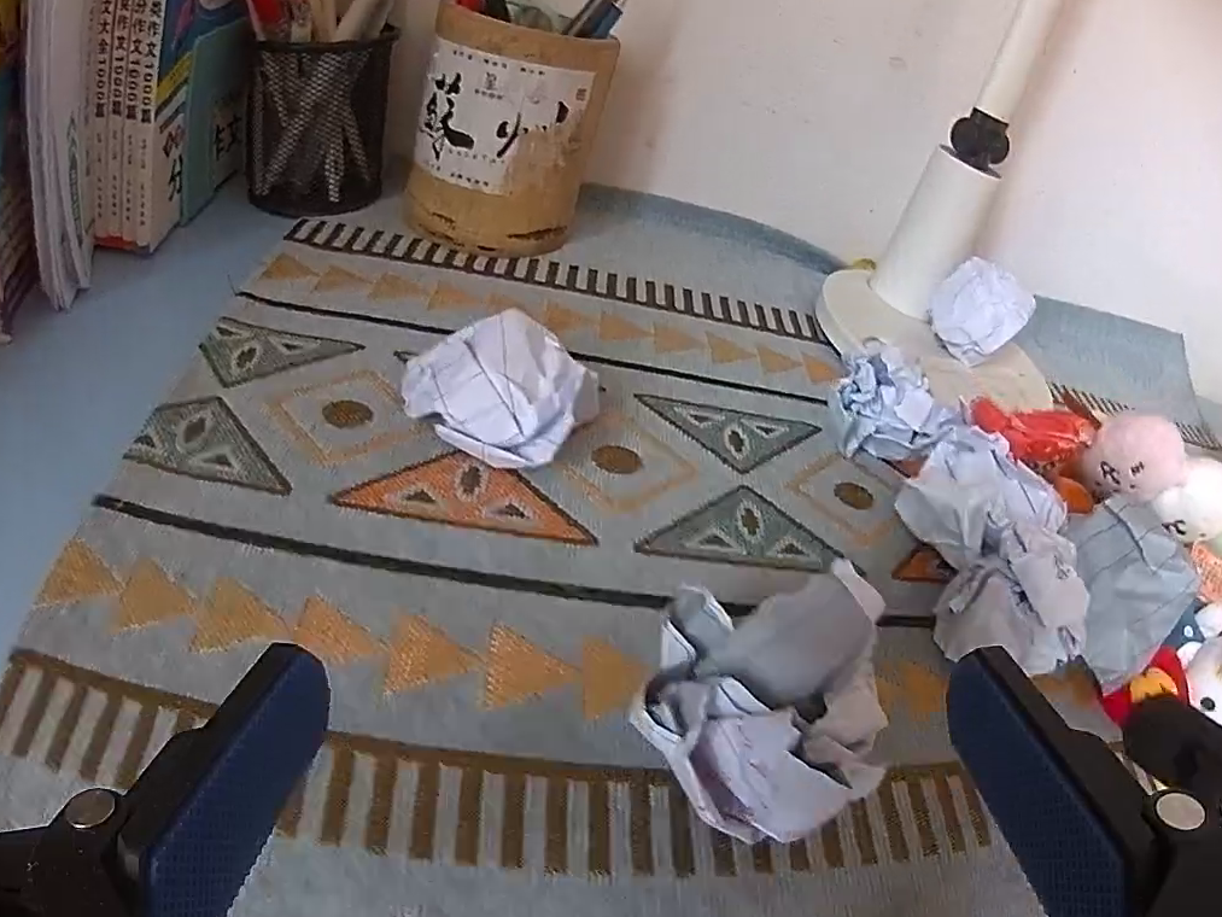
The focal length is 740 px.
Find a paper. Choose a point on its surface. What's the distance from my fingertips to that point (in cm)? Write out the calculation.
Where the fingertips would meet: at (630, 629), depth ≈ 13.1 cm
Paper: at (503, 390), depth ≈ 24.6 cm
Ahead = object depth - fingertip depth = 24.6 - 13.1 = 11.5 cm
Right of the fingertips ≈ -4.3 cm
Down from the fingertips ≈ -5.0 cm
Straight-line distance = √(ahead² + right² + down²) = √(11.5² + (-4.3)² + (-5.0)²) = 13.3 cm
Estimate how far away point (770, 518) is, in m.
0.27
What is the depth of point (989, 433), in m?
0.26
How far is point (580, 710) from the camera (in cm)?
19.0
